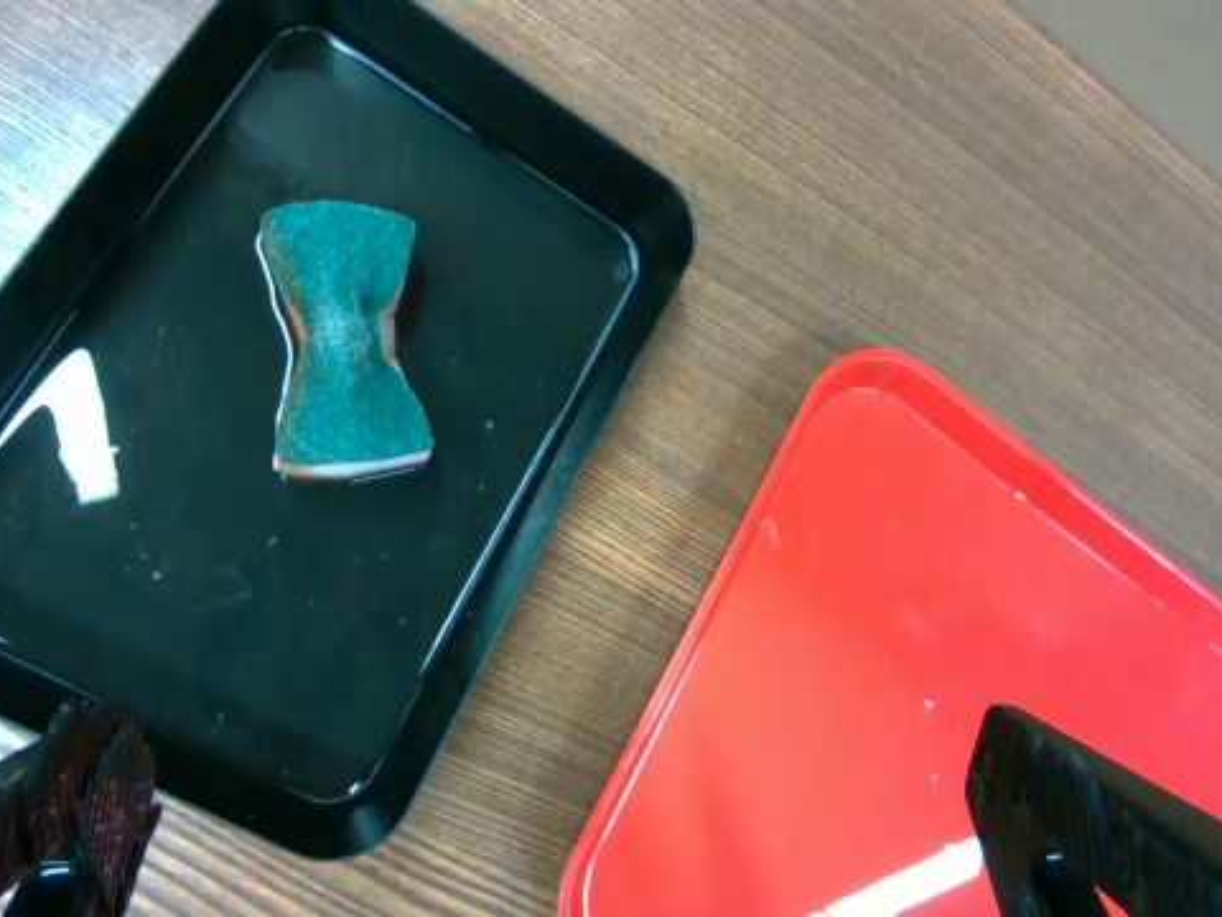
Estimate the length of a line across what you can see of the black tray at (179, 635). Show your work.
Real span ≈ 19.7 cm
Edge pixels: (19, 265), (541, 547)
Span in the image = √((541 - 19)² + (547 - 265)²) = 593 px
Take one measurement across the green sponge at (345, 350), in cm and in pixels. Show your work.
Real span ≈ 9.7 cm
Edge pixels: (333, 200), (356, 479)
Span in the image = √((356 - 333)² + (479 - 200)²) = 280 px
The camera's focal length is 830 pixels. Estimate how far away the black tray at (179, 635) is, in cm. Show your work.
Distance from the camera = focal length · real span / span in the image = 830 · 19.7 / 593 = 27.6 cm
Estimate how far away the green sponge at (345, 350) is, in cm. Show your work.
Distance from the camera = focal length · real span / span in the image = 830 · 9.7 / 280 = 28.8 cm
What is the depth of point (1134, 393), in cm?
43.3
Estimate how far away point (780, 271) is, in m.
0.38
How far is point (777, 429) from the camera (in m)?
0.37
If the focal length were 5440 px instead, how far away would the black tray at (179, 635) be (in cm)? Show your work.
Distance from the camera = focal length · real span / span in the image = 5440 · 19.7 / 593 = 180.7 cm
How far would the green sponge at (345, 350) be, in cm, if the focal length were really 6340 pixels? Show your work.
Distance from the camera = focal length · real span / span in the image = 6340 · 9.7 / 280 = 219.6 cm
